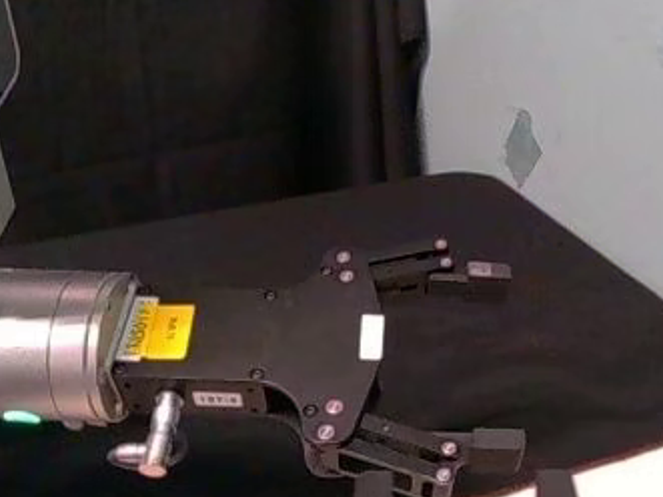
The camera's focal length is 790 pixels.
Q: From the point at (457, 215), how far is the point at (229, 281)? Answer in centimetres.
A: 21.1
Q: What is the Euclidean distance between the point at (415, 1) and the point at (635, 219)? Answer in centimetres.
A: 43.6
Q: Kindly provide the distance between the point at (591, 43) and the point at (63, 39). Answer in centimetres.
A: 51.0
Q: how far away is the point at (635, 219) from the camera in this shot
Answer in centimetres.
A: 56.9
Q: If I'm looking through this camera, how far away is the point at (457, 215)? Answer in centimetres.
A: 70.1
